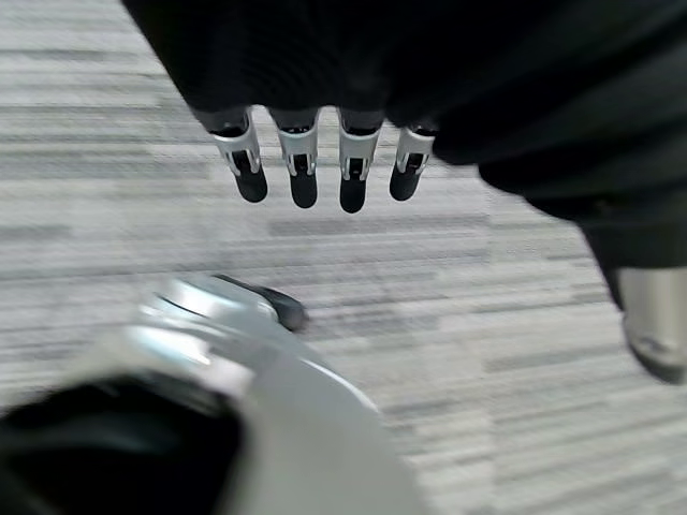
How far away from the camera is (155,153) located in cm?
52.6

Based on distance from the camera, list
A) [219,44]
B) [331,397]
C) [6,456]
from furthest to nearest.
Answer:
[331,397]
[6,456]
[219,44]

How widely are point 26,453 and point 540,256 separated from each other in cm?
70.1

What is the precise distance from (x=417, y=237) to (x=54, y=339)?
0.595m

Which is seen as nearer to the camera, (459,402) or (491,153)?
(491,153)

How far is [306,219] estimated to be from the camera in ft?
1.863

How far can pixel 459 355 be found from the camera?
0.619 meters

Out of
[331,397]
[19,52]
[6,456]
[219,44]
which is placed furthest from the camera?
[19,52]

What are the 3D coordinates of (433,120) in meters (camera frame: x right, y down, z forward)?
(0.016, -0.030, 0.065)

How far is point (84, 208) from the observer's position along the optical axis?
1.687ft

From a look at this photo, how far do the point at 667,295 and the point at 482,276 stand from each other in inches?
20.15

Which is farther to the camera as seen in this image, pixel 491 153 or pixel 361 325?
pixel 361 325

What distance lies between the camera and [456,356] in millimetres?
618

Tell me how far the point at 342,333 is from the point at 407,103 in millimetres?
538

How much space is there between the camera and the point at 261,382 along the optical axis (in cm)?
24.9

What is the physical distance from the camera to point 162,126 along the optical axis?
0.527 metres

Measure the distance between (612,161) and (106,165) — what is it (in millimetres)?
640

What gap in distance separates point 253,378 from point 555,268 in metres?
0.602

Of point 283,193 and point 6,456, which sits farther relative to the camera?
point 283,193

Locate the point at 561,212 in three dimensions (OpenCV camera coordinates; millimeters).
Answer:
(60, -18, 95)

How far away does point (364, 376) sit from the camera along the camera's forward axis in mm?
593

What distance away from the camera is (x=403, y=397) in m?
0.608

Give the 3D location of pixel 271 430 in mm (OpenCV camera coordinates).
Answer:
(-55, 107, 235)
